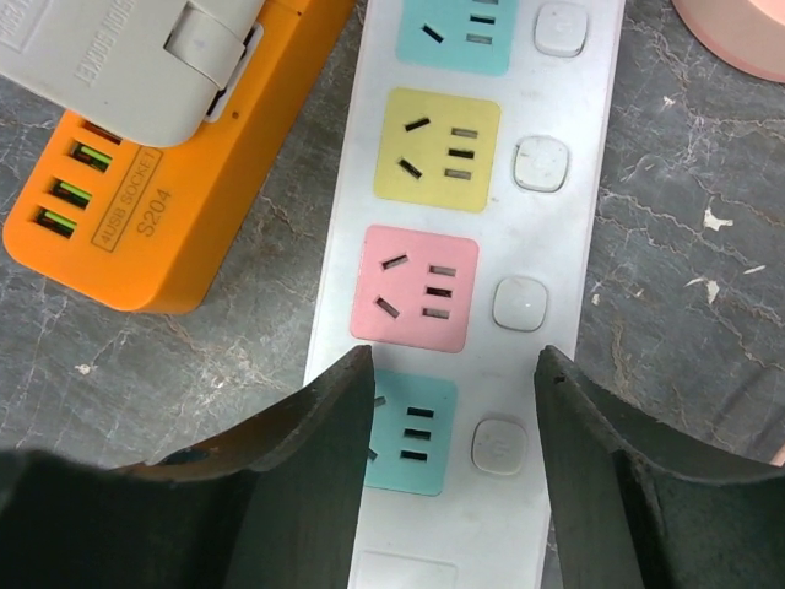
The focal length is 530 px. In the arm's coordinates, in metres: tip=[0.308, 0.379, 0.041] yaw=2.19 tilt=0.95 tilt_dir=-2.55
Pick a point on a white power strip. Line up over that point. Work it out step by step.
White power strip: at (460, 232)
Going straight down, the gripper lands at: (453, 355)
Offset right in the image ≈ 0.002 m
Offset up in the image ≈ 0.035 m
Image right, in the arm's axes = (cos(yaw), sin(yaw)) = (cos(2.19), sin(2.19)) = (-0.580, 0.814)
Image up, in the arm's axes = (-sin(yaw), cos(yaw)) = (-0.814, -0.580)
Move = offset right × image right + offset up × image up = 0.002 × (-0.580, 0.814) + 0.035 × (-0.814, -0.580) = (-0.030, -0.019) m
Target = tip + move = (0.308, 0.379) + (-0.030, -0.019) = (0.278, 0.360) m
Distance to move = √((-0.030)² + (-0.019)²) = 0.036 m
Already lined up (within 0.02 m)? 0.036 ≥ 0.02, so no
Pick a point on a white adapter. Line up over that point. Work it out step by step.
White adapter: at (128, 60)
Going straight down, the gripper lands at: (453, 355)
Offset right in the image ≈ -0.082 m
Offset up in the image ≈ 0.074 m
Image right, in the arm's axes = (cos(yaw), sin(yaw)) = (cos(2.19), sin(2.19)) = (-0.580, 0.814)
Image up, in the arm's axes = (-sin(yaw), cos(yaw)) = (-0.814, -0.580)
Move = offset right × image right + offset up × image up = -0.082 × (-0.580, 0.814) + 0.074 × (-0.814, -0.580) = (-0.013, -0.110) m
Target = tip + move = (0.308, 0.379) + (-0.013, -0.110) = (0.295, 0.269) m
Distance to move = √((-0.013)² + (-0.110)²) = 0.111 m
Already lined up (within 0.02 m)? 0.111 ≥ 0.02, so no
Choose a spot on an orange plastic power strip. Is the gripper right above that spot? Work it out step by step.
Orange plastic power strip: at (128, 214)
Going straight down, the gripper lands at: (453, 355)
Offset right in the image ≈ -0.095 m
Offset up in the image ≈ 0.041 m
Image right, in the arm's axes = (cos(yaw), sin(yaw)) = (cos(2.19), sin(2.19)) = (-0.580, 0.814)
Image up, in the arm's axes = (-sin(yaw), cos(yaw)) = (-0.814, -0.580)
Move = offset right × image right + offset up × image up = -0.095 × (-0.580, 0.814) + 0.041 × (-0.814, -0.580) = (0.022, -0.101) m
Target = tip + move = (0.308, 0.379) + (0.022, -0.101) = (0.330, 0.278) m
Distance to move = √(0.022² + (-0.101)²) = 0.103 m
Lined up (within 0.02 m)? 0.103 ≥ 0.02, so no
